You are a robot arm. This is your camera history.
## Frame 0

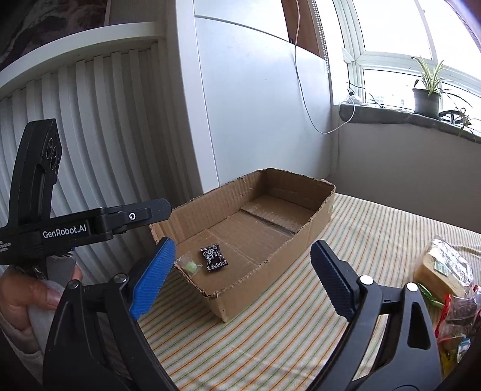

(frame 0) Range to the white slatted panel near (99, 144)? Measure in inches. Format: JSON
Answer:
{"value_in": 10.6}
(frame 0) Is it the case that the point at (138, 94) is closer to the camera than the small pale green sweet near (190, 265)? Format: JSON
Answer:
{"value": false}
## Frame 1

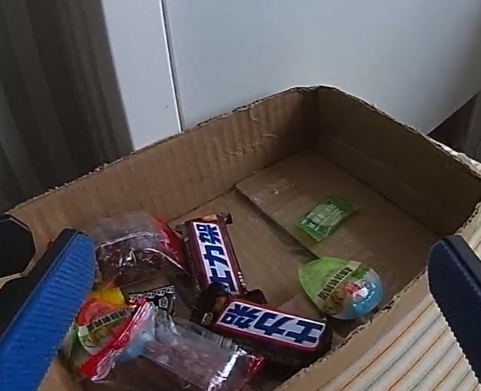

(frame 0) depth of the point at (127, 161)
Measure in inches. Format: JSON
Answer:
{"value_in": 12.6}
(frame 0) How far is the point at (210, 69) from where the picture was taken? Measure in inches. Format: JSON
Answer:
{"value_in": 10.1}
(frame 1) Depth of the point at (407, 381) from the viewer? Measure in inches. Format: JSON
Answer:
{"value_in": 8.1}
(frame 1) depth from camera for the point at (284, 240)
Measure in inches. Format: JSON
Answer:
{"value_in": 11.1}
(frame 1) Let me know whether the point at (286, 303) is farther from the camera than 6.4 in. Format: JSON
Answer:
{"value": true}
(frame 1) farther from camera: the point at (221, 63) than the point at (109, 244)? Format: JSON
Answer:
{"value": true}
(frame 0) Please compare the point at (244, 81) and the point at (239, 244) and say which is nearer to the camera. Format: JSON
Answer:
{"value": "point at (239, 244)"}
